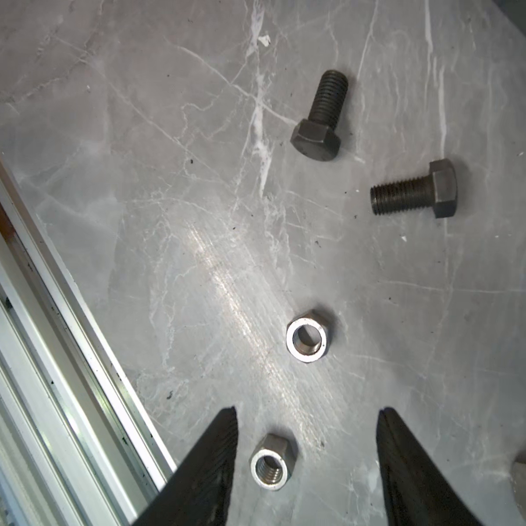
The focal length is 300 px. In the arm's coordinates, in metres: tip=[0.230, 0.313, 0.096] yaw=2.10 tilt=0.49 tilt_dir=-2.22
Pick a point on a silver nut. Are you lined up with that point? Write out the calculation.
Silver nut: pixel (273, 457)
Going straight down, the gripper lands at: (328, 349)
Offset right in the image: about -0.034 m
Offset up in the image: about -0.065 m
Image right, in the arm's axes = (cos(yaw), sin(yaw)) = (cos(2.10), sin(2.10)) = (-0.505, 0.863)
Image up, in the arm's axes = (-sin(yaw), cos(yaw)) = (-0.863, -0.505)
Move = offset right * image right + offset up * image up = -0.034 * (-0.505, 0.863) + (-0.065) * (-0.863, -0.505) = (0.073, 0.003) m
Target = tip + move = (0.230, 0.313) + (0.073, 0.003) = (0.303, 0.316) m
Length of the move = sqrt(0.073^2 + 0.003^2) = 0.073 m
Lined up (within 0.02 m)? 0.073 >= 0.02, so no
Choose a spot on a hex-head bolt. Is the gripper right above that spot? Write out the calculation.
Hex-head bolt: pixel (314, 139)
Going straight down, the gripper lands at: (328, 349)
Offset right in the image: about -0.005 m
Offset up in the image: about 0.104 m
Image right, in the arm's axes = (cos(yaw), sin(yaw)) = (cos(2.10), sin(2.10)) = (-0.505, 0.863)
Image up, in the arm's axes = (-sin(yaw), cos(yaw)) = (-0.863, -0.505)
Move = offset right * image right + offset up * image up = -0.005 * (-0.505, 0.863) + 0.104 * (-0.863, -0.505) = (-0.087, -0.057) m
Target = tip + move = (0.230, 0.313) + (-0.087, -0.057) = (0.143, 0.256) m
Length of the move = sqrt((-0.087)^2 + (-0.057)^2) = 0.104 m
Lined up (within 0.02 m)? 0.104 >= 0.02, so no
